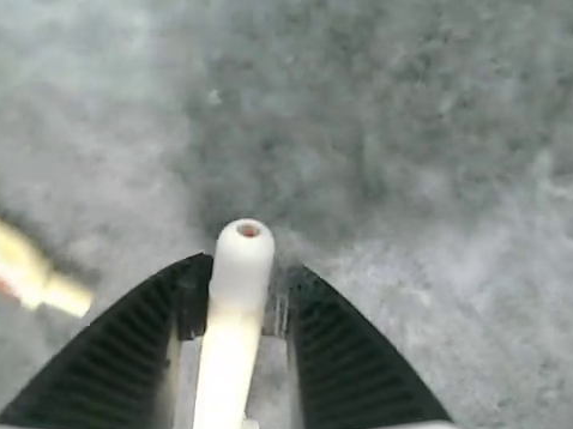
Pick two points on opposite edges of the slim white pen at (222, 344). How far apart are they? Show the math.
Real size: about 1.3 cm
Endpoints: (202, 342), (258, 348)
Size in the image = sqrt((258 - 202)^2 + (348 - 342)^2) = 56 px
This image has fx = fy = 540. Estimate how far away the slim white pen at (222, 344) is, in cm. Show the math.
Depth = focal length * real size / size in the image = 540 * 1.3 / 56 = 12.5 cm
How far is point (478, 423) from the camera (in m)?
0.153
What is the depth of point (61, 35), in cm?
11.0
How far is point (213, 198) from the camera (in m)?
0.125
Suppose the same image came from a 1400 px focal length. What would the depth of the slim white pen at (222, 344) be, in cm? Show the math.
Depth = focal length * real size / size in the image = 1400 * 1.3 / 56 = 32.5 cm
